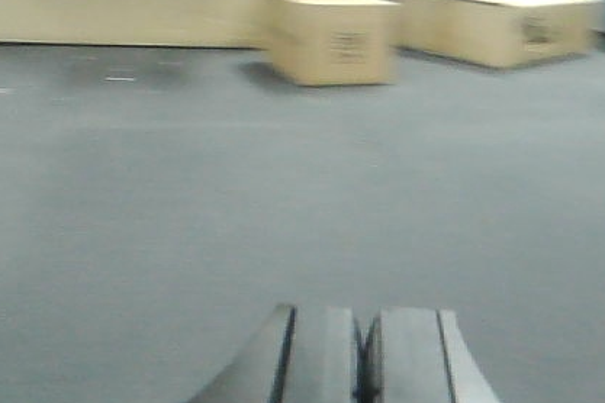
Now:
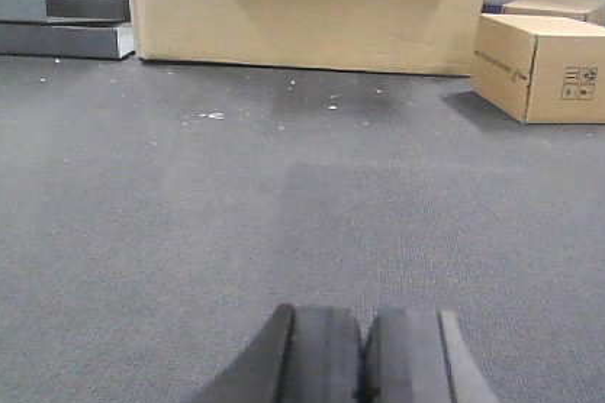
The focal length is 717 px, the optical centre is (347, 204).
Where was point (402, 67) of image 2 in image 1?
[198, 41]
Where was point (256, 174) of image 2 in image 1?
[34, 141]
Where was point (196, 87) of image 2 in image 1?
out of view
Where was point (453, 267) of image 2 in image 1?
[214, 204]
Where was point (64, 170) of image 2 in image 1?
out of view
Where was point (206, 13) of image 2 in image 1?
out of view
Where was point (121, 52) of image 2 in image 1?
out of view
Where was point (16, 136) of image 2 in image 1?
out of view
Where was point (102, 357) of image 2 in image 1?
out of view
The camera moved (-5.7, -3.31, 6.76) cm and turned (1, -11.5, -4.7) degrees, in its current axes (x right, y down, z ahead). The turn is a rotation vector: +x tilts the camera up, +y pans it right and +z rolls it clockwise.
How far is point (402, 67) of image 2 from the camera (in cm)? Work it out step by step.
Match in image 1: (198, 41)
Lens distortion: small
Corrected for the turn = (198, 41) rotated by (-1, 11.5, 4.7) degrees = (357, 52)
Disparity in x = 357 − 402 = -45 px
Pixels from centre = 357 − 347 = 10 px
Depth = (focal length × move right − pixels from centre × move ahead) ÷ disparity = (717 × (-5.7) − 10 × 6.76) ÷ (-45) = (-4086.9 − 67.6) ÷ (-45) = -4154.5 ÷ (-45) = 92.3 cm
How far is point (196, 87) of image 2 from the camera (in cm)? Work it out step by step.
Match in image 1: out of view, so can't triangulate
Estimated depth ≈ 80.4 cm
